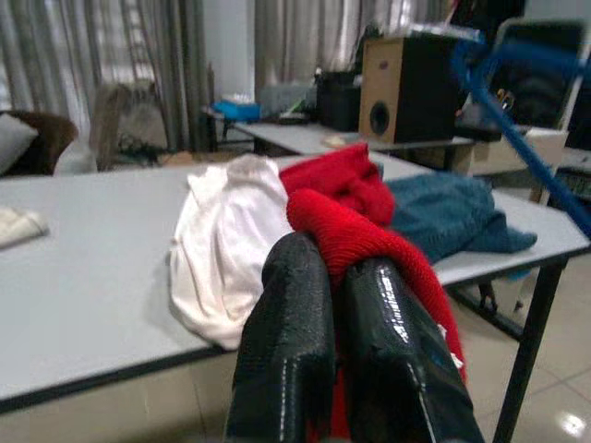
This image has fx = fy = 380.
Q1. Please give distance of the surface at (167, 281) from the surface at (386, 118).
A1. 99.5 cm

Q2. Please tell me the depth of the surface at (302, 246) as seen from the camera.
A2. 7.7 cm

Q3. Please compare the surface at (167, 281) and the surface at (386, 118) and say which is nearer to the camera.
A3. The surface at (167, 281)

Q4. Depth estimate for the surface at (51, 223), please.
A4. 55.9 cm

Q5. Depth estimate for the surface at (376, 183), please.
A5. 46.7 cm

Q6. Is the surface at (225, 259) more remote from the camera than the surface at (308, 198)?
A6. Yes

